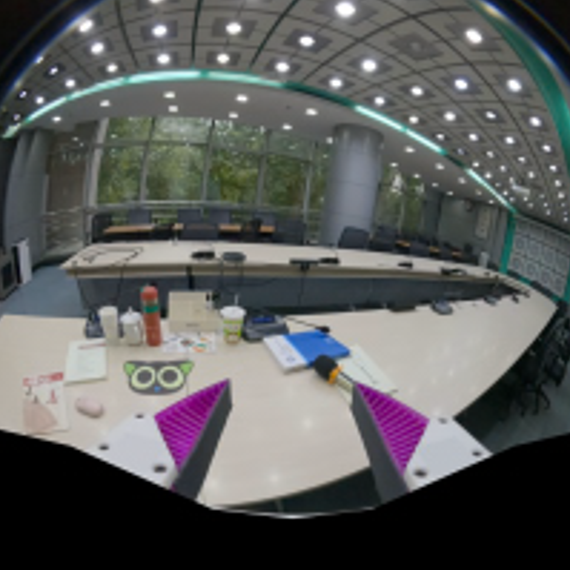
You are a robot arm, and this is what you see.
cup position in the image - (233, 325)
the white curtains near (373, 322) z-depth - Not in frame.
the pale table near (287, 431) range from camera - 0.583 m.
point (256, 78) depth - 2.556 m.
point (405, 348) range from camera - 1.059 m.
